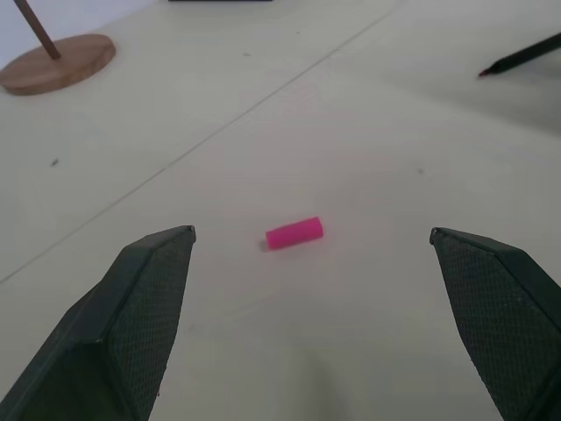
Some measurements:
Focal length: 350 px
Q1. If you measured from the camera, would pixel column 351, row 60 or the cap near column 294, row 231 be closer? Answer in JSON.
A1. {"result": "cap near column 294, row 231"}

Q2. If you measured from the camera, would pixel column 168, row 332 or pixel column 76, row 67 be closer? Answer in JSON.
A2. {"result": "pixel column 168, row 332"}

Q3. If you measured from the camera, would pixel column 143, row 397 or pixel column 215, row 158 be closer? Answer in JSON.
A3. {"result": "pixel column 143, row 397"}

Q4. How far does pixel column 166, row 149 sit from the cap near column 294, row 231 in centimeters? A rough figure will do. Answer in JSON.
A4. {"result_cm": 14}

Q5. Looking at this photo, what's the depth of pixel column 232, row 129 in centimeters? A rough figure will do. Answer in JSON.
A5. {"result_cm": 28}

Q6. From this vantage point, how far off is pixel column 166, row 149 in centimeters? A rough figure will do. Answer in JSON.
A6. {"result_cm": 27}

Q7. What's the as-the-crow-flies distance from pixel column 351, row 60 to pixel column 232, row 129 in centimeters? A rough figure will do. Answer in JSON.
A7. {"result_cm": 14}

